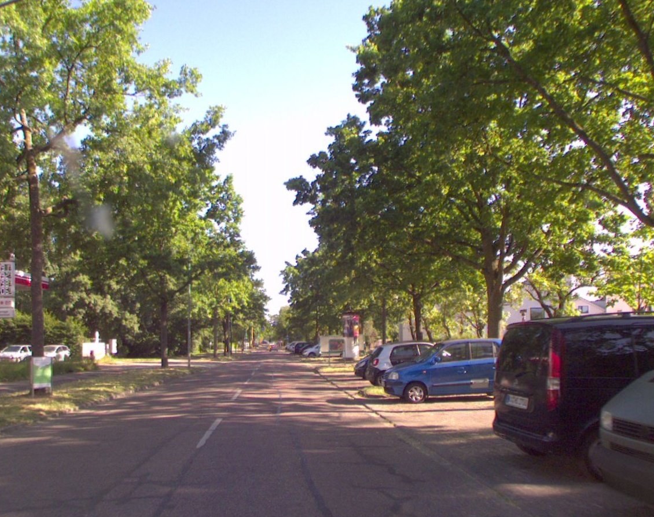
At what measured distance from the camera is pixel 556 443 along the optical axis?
20.5 ft

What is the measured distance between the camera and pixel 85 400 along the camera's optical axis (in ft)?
49.4

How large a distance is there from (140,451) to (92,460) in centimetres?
76

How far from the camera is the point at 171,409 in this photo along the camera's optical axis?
515 inches

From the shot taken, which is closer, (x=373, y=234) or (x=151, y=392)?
(x=151, y=392)

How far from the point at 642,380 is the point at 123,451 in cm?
645

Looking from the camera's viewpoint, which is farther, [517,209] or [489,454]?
[517,209]

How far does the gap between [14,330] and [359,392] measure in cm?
3521

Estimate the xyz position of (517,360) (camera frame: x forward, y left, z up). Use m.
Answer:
(7.06, -2.26, -1.25)

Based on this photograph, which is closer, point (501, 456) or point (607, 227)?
point (501, 456)

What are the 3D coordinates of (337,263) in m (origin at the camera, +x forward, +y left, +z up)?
(34.70, -0.36, -0.35)

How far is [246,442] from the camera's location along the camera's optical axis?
8.23 m

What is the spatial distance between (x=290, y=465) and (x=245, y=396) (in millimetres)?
9088

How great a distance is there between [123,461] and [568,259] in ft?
73.6

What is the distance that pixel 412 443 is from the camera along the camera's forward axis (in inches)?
327

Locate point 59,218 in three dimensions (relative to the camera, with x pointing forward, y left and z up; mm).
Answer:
(17371, 8621, 1292)

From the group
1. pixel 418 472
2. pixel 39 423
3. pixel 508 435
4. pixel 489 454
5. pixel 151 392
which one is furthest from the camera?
pixel 151 392

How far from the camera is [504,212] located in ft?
73.8

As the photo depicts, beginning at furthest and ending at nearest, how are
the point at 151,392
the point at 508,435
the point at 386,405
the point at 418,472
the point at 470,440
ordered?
the point at 151,392 → the point at 386,405 → the point at 470,440 → the point at 508,435 → the point at 418,472

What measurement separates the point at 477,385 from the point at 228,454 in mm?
8171

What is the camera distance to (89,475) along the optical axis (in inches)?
245

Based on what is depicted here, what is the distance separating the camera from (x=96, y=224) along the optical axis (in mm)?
21179

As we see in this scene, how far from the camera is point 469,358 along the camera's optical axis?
1447 centimetres
